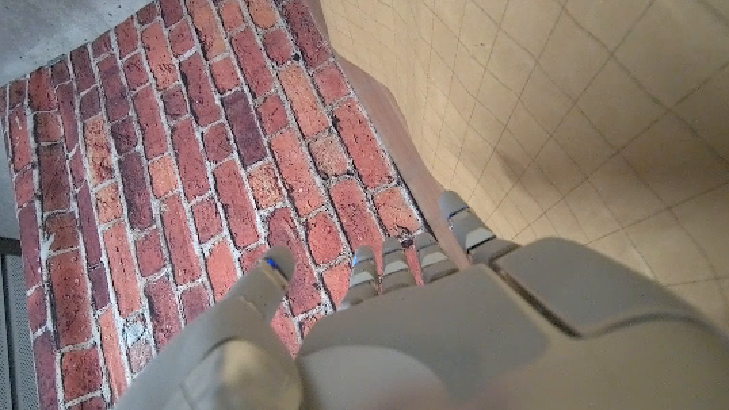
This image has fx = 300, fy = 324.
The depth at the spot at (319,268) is fifty-four centimetres.
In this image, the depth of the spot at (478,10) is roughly sixteen centimetres.
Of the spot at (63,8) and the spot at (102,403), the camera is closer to the spot at (102,403).
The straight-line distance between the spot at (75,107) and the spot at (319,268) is seventy-five centimetres.
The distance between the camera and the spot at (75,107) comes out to seventy-three centimetres.
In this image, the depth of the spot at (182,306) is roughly fifty-five centimetres.
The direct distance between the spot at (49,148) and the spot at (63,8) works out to thirty-four centimetres.
